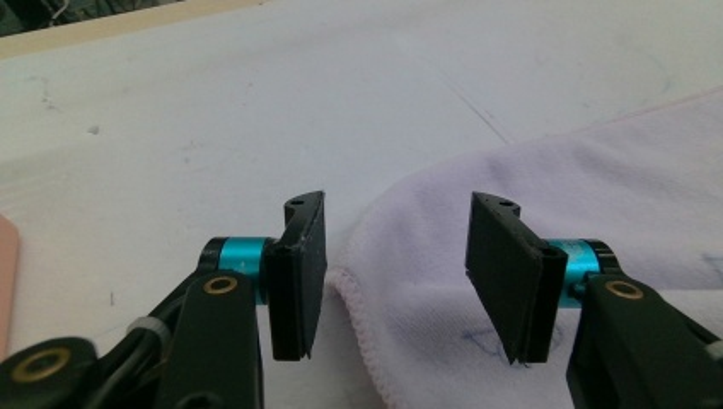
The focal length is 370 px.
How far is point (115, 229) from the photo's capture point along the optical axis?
155mm

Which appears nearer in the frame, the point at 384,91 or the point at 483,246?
the point at 483,246

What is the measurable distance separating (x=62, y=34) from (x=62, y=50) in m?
0.07

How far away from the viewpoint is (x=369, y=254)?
0.13 metres

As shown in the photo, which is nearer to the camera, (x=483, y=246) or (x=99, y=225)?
(x=483, y=246)

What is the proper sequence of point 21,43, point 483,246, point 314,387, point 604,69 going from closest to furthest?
point 483,246
point 314,387
point 604,69
point 21,43

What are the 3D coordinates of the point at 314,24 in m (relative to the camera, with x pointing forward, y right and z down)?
(0.255, -0.032, -0.124)

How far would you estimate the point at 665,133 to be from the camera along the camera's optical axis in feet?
0.64

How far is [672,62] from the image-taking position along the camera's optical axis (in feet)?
0.77

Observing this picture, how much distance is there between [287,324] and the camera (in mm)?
73

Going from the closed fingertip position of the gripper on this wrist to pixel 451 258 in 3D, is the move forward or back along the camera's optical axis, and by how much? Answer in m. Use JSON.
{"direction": "forward", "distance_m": 0.028}

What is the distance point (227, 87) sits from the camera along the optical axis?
0.697ft

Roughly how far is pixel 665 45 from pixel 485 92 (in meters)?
0.14

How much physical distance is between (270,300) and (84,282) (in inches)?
4.40

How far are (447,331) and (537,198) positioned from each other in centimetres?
9.0

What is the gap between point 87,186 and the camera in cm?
16.8

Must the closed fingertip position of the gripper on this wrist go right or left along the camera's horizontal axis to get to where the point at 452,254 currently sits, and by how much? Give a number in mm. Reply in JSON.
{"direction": "right", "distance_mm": 25}

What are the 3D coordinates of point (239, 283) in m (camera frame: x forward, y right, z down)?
(0.065, -0.021, 0.014)

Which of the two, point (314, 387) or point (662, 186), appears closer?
point (314, 387)

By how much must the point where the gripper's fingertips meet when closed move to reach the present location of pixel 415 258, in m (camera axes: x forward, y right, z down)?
(0.026, 0.010, 0.014)

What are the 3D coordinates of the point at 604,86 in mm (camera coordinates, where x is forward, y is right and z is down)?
(218, 146, -70)

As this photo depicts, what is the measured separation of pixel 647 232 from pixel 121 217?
0.23 m

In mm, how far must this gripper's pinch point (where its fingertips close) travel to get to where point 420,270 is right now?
30

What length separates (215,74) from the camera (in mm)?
221

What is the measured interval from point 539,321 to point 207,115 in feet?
0.61

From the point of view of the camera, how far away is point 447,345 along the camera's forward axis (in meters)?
0.11

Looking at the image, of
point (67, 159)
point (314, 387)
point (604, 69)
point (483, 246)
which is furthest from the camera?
point (604, 69)
